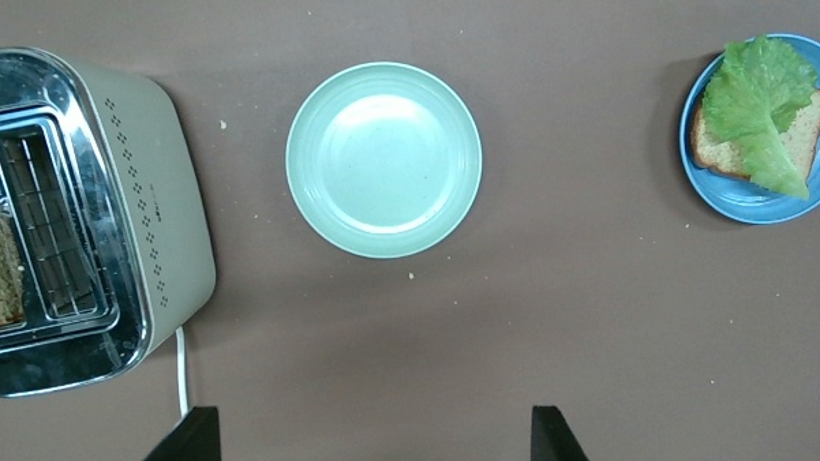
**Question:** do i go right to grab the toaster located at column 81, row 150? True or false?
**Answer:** false

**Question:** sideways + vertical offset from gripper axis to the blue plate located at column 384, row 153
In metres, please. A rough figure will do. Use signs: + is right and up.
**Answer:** -0.02, 0.09

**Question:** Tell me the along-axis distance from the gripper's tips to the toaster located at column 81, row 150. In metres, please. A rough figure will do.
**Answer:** 0.21

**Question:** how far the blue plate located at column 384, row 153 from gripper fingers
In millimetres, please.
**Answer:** 410

